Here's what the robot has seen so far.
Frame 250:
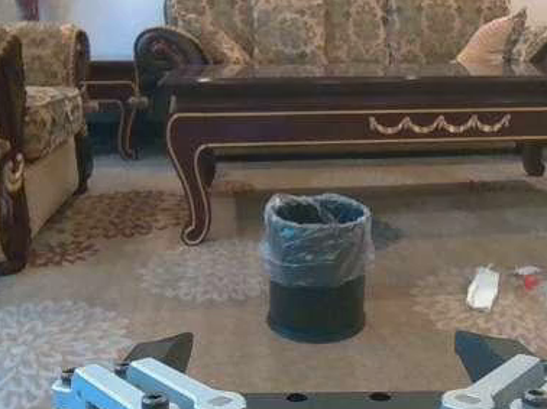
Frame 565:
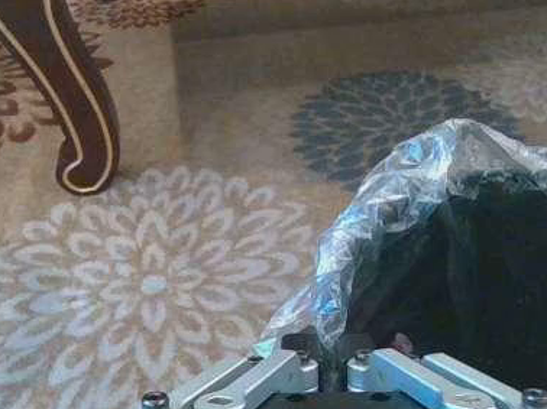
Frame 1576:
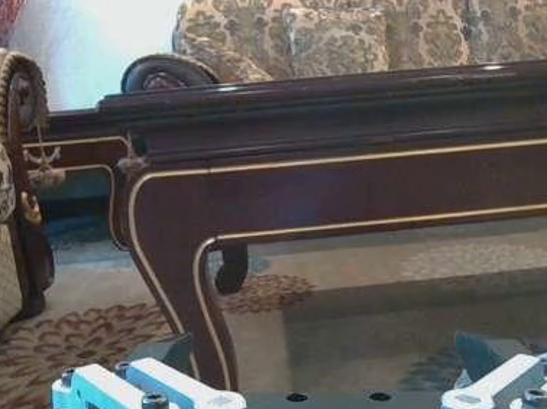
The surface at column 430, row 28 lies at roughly 248 cm from the camera.
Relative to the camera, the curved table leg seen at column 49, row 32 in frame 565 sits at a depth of 67 cm.
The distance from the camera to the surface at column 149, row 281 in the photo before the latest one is 71 cm.
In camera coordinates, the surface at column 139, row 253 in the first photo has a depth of 174 cm.
